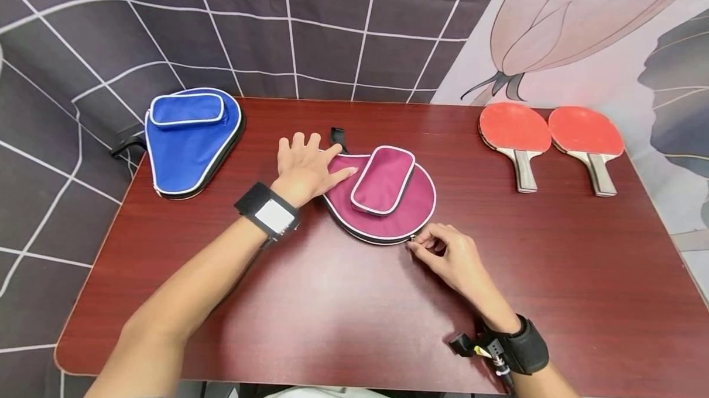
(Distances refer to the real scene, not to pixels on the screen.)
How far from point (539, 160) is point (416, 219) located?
312mm

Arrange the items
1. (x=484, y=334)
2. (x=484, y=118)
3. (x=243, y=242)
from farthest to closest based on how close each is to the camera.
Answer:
(x=484, y=118) > (x=484, y=334) > (x=243, y=242)

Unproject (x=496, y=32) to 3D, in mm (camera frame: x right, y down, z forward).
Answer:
(234, -306, 462)

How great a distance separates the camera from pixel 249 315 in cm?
41.6

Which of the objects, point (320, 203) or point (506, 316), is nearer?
point (506, 316)

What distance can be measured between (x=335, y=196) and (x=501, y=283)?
1.028 feet

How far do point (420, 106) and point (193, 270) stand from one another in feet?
1.876

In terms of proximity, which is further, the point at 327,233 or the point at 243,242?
the point at 327,233

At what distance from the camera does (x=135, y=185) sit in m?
0.502

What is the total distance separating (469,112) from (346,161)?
32.9cm

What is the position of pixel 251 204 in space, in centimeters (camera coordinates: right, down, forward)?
(-13.4, 0.8, 35.1)

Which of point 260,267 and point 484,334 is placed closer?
point 484,334

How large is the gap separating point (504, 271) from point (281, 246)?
0.374 m

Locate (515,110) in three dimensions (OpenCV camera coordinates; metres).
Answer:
(0.350, -0.215, 0.612)

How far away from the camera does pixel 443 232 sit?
41.6cm

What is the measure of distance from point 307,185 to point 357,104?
0.341 metres

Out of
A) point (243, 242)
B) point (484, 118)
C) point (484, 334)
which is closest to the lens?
point (243, 242)

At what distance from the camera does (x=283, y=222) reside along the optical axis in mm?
353

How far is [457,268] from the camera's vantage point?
1.243 feet

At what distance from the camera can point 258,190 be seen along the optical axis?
14.15 inches

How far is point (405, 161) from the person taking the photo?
46.7cm

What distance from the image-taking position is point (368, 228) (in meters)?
0.453

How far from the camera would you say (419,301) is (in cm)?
43.9
